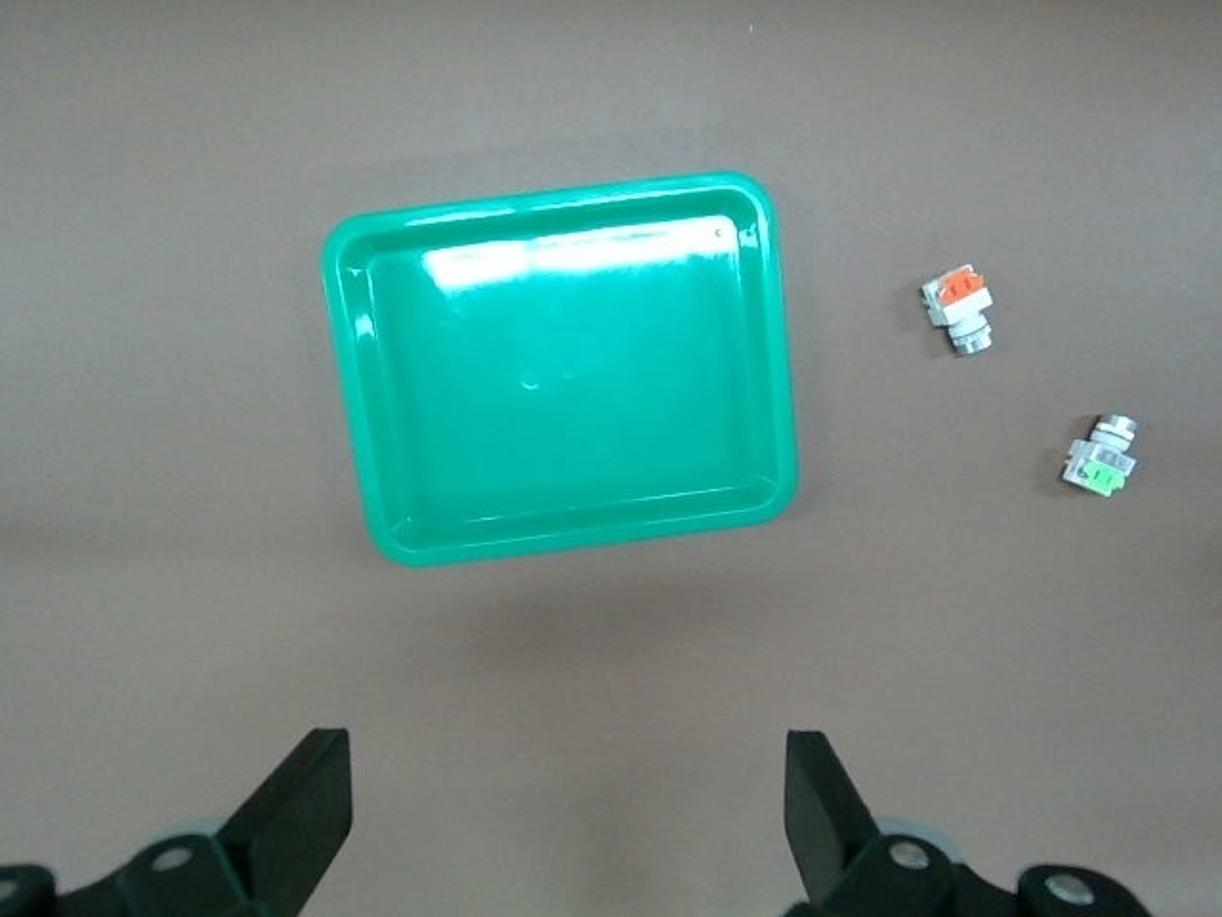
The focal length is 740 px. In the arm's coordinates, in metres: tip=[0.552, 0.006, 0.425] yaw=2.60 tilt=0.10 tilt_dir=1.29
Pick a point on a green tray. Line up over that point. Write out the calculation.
Green tray: pixel (566, 362)
Spot straight below the gripper: (589, 443)
Offset right in the picture ≈ -0.016 m
Offset up in the picture ≈ 0.065 m
Picture right, in the arm's axes = (cos(yaw), sin(yaw)) = (cos(2.60), sin(2.60)) = (-0.857, 0.516)
Picture up, in the arm's axes = (-sin(yaw), cos(yaw)) = (-0.516, -0.857)
Move = offset right × picture right + offset up × picture up = -0.016 × (-0.857, 0.516) + 0.065 × (-0.516, -0.857) = (-0.020, -0.064) m
Target = tip + move = (0.552, 0.006) + (-0.020, -0.064) = (0.532, -0.058) m
Length of the move = √((-0.020)² + (-0.064)²) = 0.067 m
Lined up to begin with (within 0.02 m)? 0.067 ≥ 0.02, so no
